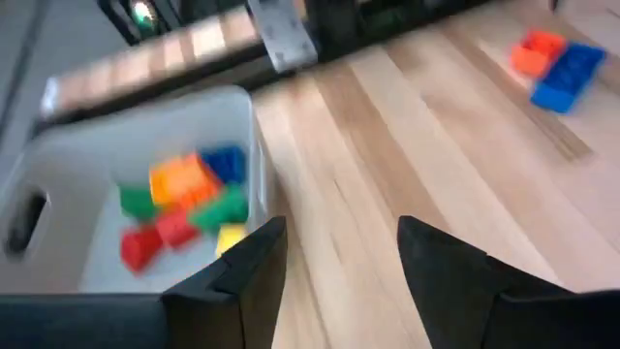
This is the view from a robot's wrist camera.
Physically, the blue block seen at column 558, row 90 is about 7.0 centimetres in length.
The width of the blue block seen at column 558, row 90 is 3.1 centimetres.
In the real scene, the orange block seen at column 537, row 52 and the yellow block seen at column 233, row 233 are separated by 31.0 centimetres, point to point.
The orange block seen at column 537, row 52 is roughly 4.3 centimetres across.
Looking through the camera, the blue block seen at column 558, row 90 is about 25.9 centimetres away.
